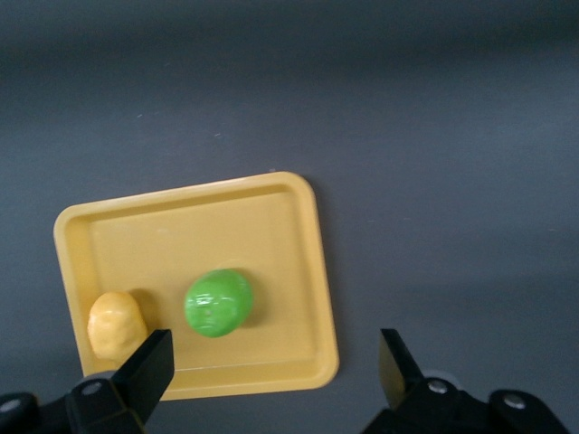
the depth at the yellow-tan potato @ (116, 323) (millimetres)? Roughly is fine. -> 407
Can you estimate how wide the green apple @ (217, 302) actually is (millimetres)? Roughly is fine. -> 84
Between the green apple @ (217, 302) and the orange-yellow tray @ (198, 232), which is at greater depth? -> orange-yellow tray
